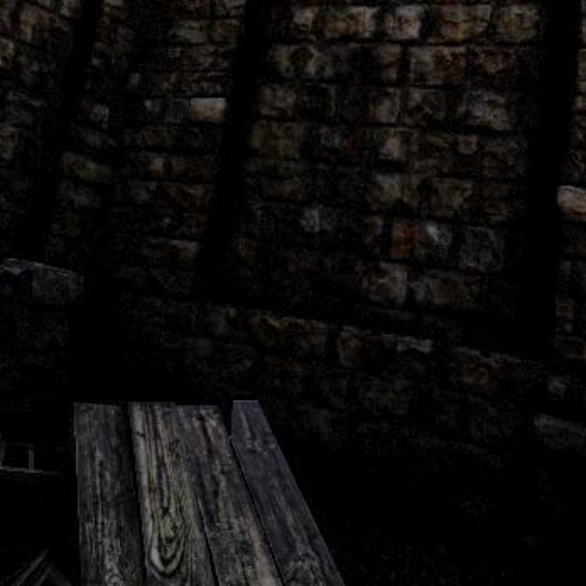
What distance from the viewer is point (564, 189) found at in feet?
16.2

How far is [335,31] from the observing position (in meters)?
5.97

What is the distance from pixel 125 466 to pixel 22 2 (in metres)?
5.14

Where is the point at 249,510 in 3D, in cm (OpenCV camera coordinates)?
(-31, 137, 361)

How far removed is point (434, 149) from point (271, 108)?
1882 millimetres

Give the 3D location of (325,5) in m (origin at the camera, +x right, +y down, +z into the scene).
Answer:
(0.35, -3.35, 6.01)

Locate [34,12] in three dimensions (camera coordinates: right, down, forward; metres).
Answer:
(-2.95, -3.19, 5.60)

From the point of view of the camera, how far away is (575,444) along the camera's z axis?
4.78 meters

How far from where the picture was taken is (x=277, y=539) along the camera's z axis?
347 cm

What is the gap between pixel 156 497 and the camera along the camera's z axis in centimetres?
348

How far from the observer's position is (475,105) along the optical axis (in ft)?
18.3

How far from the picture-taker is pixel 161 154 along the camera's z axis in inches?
237

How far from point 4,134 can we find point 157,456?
13.4 feet

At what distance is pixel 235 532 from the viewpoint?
3.43 m

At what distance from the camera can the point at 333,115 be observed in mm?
5893

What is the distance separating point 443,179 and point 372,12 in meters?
2.11
